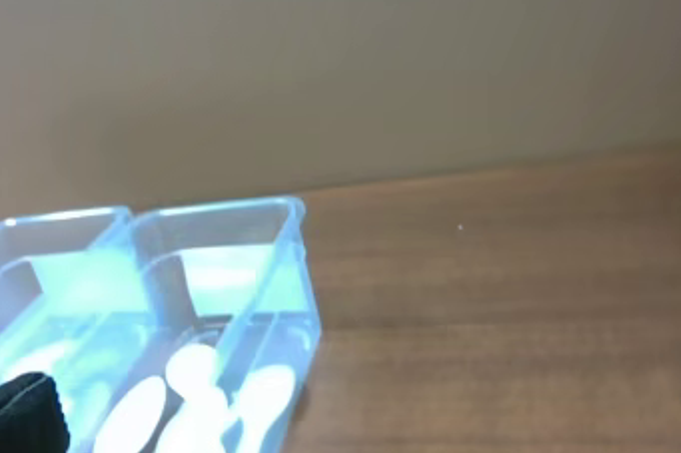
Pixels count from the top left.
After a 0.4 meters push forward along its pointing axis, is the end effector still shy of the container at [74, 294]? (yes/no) No.
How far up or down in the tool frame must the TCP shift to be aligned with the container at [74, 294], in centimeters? The TCP, moving up or down in the gripper's frame to center on the container at [74, 294], needs to go 19.7 centimeters down.
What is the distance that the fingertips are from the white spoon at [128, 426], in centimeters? About 34.7 centimeters straight-line.
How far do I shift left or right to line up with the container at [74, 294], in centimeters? Estimate: 21.6 centimeters to the left.
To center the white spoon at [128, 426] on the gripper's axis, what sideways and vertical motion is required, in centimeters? Move 15.0 centimeters to the left and 22.8 centimeters down.
